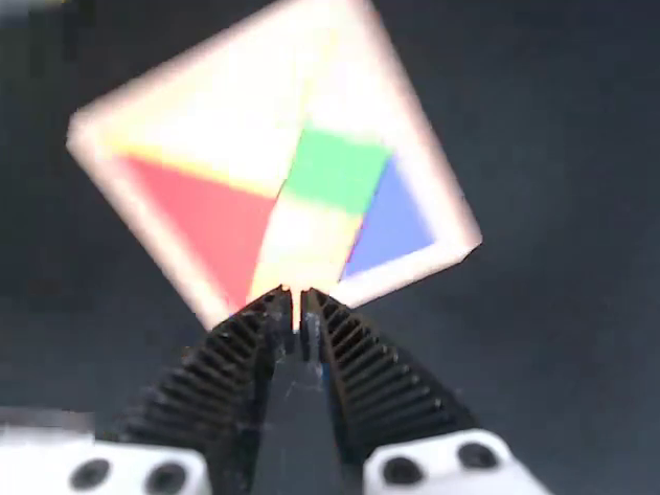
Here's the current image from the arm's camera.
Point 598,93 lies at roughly 19.3 centimetres from the camera.
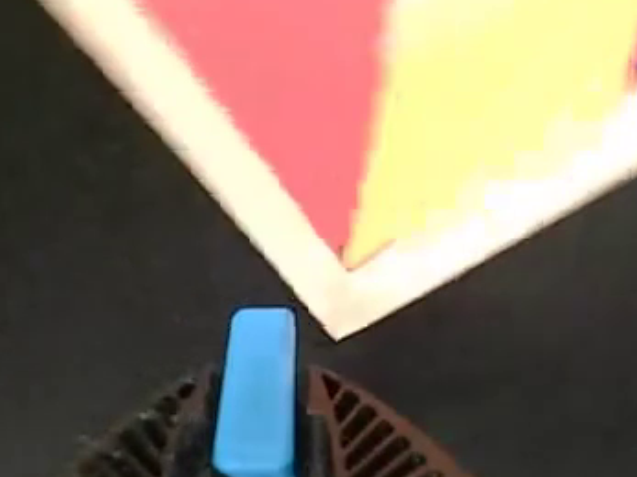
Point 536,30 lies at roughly 12.7 centimetres from the camera.
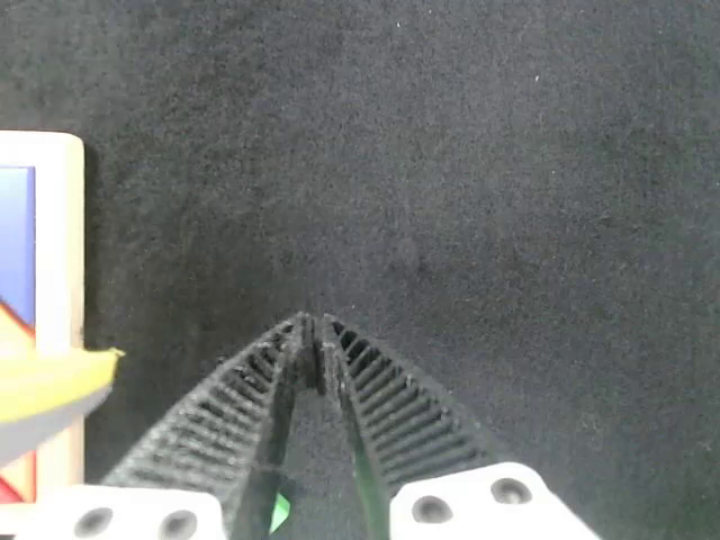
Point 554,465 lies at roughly 16.7 centimetres from the camera.
